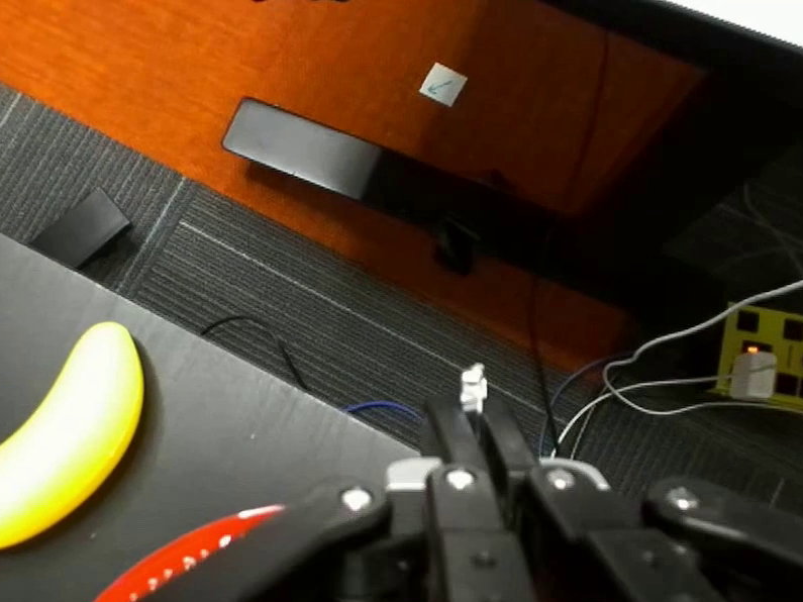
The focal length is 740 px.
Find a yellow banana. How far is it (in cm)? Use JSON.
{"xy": [29, 461], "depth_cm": 23.1}
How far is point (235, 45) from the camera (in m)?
1.139
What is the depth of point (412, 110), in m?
1.108
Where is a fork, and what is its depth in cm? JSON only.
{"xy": [473, 390], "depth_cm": 16.6}
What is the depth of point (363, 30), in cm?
113.5
